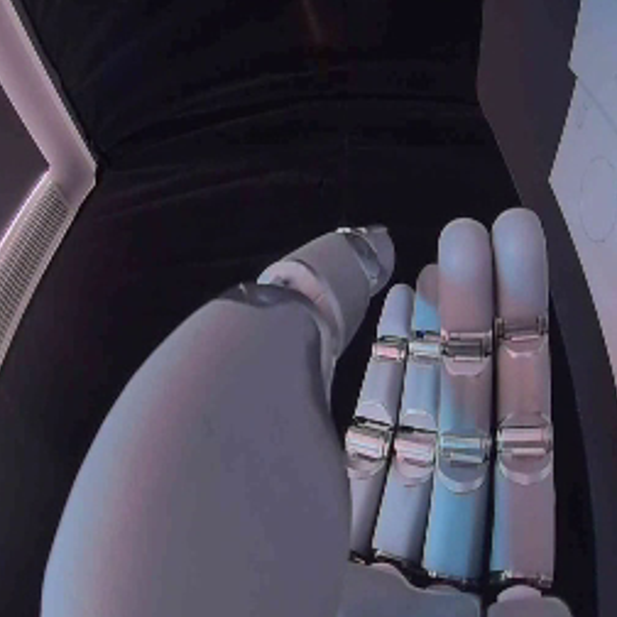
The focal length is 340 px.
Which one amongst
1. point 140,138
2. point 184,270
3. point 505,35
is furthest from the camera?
point 140,138

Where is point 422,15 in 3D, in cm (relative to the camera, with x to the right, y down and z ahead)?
(35.7, -75.7, 89.4)

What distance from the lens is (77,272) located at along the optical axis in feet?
3.55

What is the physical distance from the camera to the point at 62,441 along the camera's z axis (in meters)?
0.74

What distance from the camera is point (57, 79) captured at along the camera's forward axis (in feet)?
4.05

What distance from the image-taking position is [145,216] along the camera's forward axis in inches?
44.15

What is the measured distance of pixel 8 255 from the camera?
101.0 cm

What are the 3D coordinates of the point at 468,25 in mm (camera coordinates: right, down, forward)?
(500, -733, 863)

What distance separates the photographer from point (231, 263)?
0.90 meters

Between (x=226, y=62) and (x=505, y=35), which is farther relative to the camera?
(x=226, y=62)

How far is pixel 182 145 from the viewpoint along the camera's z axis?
4.155 feet

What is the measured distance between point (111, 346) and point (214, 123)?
0.81 metres

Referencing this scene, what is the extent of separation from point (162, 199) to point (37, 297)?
24.35 inches

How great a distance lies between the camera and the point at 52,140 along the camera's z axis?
123.6 centimetres

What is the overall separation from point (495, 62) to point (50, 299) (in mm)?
1461

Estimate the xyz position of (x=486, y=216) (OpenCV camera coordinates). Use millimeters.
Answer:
(456, -201, 785)

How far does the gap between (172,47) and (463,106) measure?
1.08m

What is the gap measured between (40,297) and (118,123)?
0.73 metres

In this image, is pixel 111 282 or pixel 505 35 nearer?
pixel 505 35

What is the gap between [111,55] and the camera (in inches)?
45.34

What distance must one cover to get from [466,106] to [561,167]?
848 mm

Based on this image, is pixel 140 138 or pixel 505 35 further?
pixel 140 138

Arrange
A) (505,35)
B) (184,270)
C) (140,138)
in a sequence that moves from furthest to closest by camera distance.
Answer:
1. (140,138)
2. (184,270)
3. (505,35)
